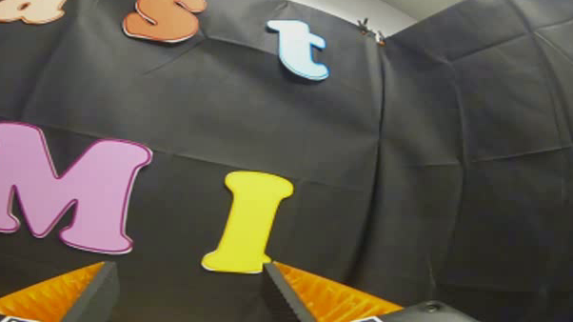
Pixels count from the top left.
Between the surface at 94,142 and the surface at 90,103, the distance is 11.1 cm.
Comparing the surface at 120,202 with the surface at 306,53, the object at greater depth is the surface at 306,53.
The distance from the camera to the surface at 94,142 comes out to 53.2 cm.
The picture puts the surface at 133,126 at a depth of 58.9 cm.
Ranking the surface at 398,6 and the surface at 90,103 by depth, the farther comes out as the surface at 398,6.
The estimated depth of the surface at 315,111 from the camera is 86.8 cm.
